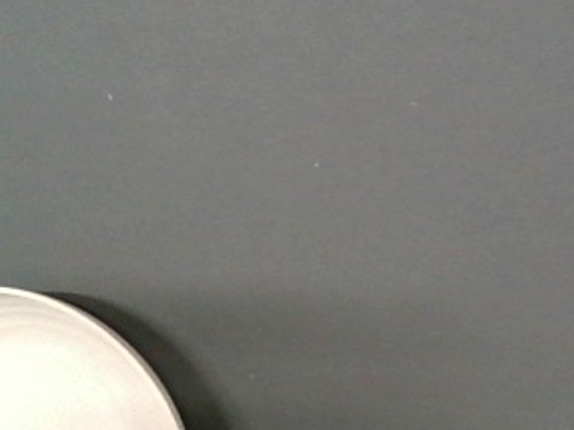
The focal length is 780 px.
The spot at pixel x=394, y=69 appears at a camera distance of 14 inches.
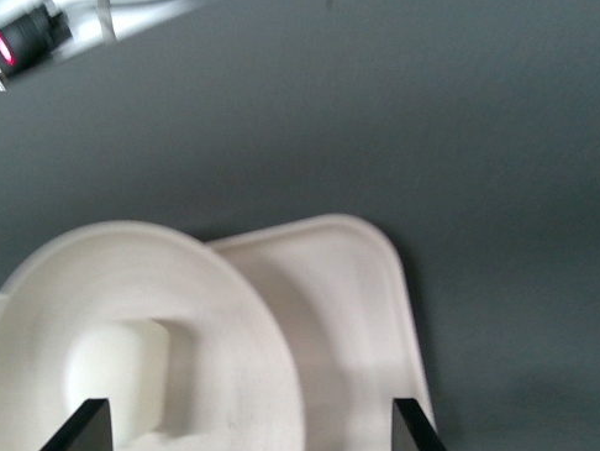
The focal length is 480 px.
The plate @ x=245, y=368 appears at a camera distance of 10 inches.
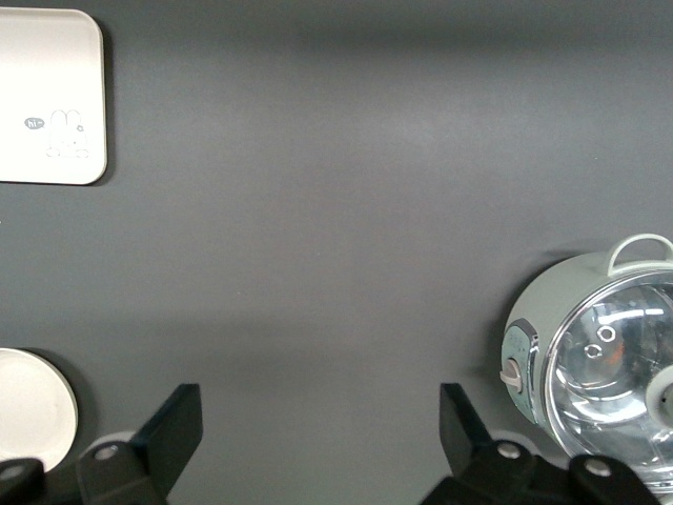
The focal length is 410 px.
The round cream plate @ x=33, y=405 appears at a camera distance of 24 inches.
